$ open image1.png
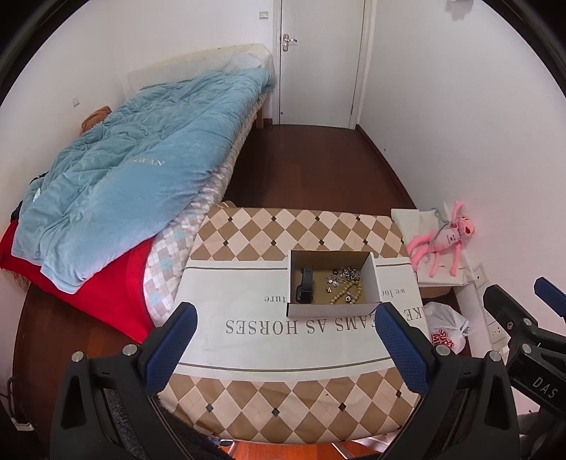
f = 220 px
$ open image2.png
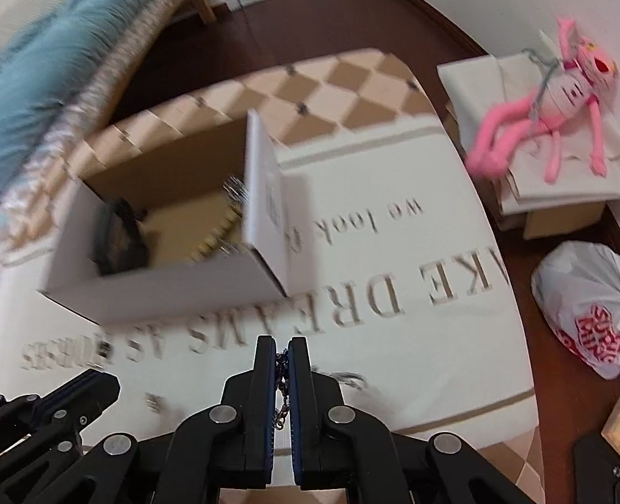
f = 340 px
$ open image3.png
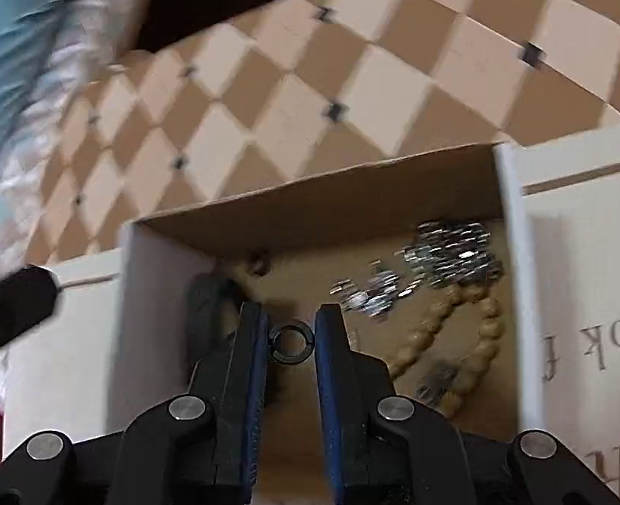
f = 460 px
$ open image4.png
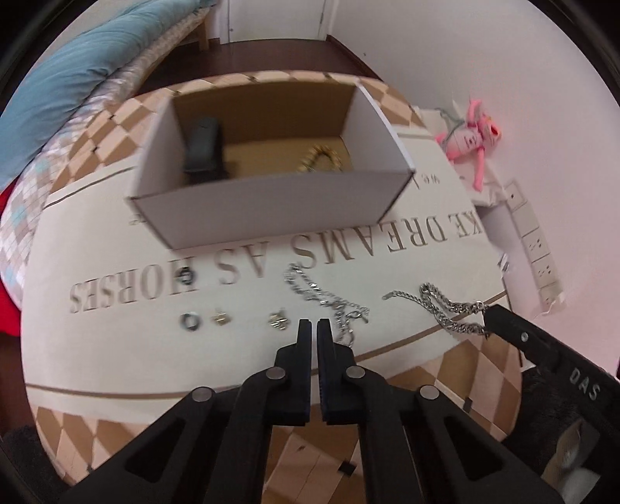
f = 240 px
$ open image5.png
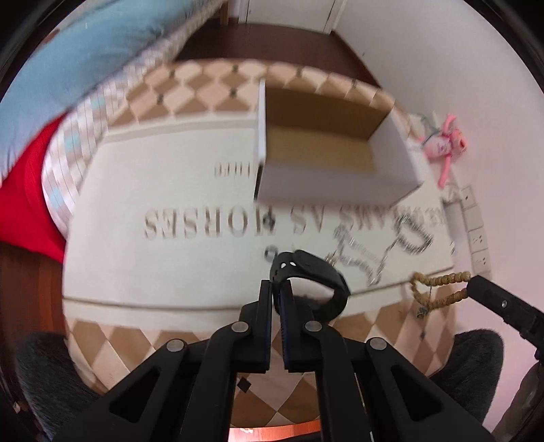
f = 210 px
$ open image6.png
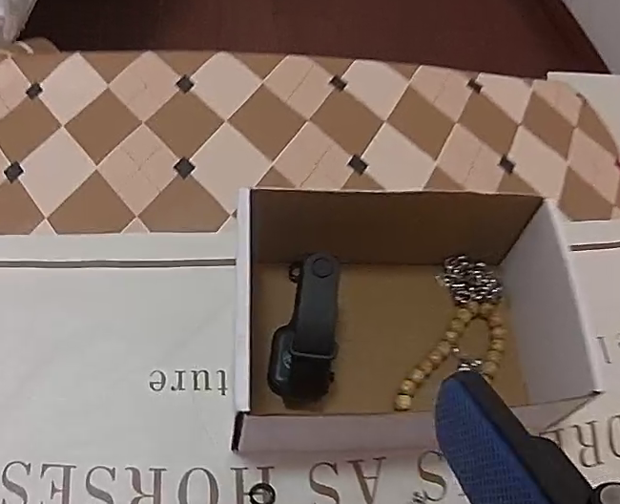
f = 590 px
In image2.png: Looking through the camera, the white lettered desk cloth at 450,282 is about 21.4 centimeters away.
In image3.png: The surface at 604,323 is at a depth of 17.4 centimeters.
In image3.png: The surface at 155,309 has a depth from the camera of 22.8 centimeters.
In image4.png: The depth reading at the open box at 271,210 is 14.9 centimeters.
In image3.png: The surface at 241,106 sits 30.5 centimeters from the camera.
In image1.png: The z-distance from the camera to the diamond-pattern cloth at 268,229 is 57.0 centimeters.
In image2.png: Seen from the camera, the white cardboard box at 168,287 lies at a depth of 20.2 centimeters.
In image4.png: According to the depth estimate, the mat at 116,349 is 13.1 centimeters from the camera.
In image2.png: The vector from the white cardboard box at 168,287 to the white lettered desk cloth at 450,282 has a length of 18.4 centimeters.
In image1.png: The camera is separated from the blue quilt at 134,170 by 44.7 centimeters.
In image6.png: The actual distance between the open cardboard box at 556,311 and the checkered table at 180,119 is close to 28.7 centimeters.
